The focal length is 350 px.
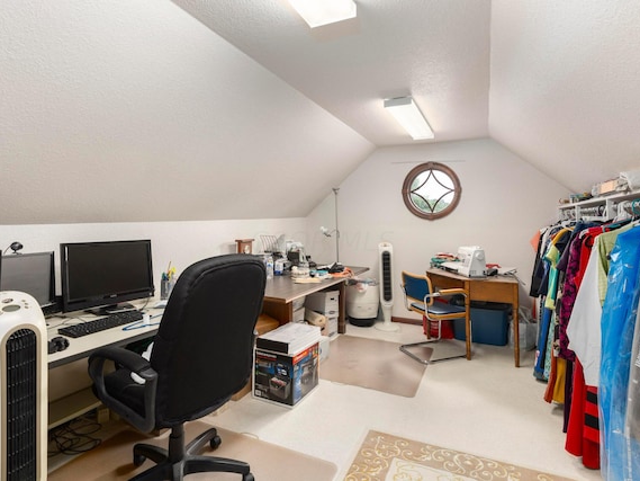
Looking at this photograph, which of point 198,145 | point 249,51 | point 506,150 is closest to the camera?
point 249,51

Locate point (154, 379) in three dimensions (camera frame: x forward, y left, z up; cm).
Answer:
(133, 64, -53)

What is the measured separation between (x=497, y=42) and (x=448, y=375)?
2.48 meters

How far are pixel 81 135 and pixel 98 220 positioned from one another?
792mm

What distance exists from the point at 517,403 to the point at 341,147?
2.85 meters

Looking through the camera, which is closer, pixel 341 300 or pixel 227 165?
pixel 227 165

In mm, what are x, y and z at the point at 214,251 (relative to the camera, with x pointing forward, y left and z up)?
(3392, 1036, -109)

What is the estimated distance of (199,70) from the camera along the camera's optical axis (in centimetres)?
187

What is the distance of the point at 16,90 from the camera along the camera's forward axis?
142 cm

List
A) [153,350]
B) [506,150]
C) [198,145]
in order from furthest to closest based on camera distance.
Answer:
1. [506,150]
2. [198,145]
3. [153,350]

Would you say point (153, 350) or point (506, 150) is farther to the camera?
point (506, 150)

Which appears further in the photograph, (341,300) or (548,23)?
(341,300)

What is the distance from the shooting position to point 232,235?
3.63 meters

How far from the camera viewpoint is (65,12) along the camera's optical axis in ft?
4.24

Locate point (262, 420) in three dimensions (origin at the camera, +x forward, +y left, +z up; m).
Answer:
(2.30, 0.38, -1.20)

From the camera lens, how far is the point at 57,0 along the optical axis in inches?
49.1

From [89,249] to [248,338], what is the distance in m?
1.24

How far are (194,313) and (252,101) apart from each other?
5.14 feet

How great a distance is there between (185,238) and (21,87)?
1766 mm

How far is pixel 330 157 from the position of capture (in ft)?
12.7

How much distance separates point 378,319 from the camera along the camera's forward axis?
457 centimetres

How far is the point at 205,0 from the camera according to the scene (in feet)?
4.92

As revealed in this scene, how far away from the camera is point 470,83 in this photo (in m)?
2.46
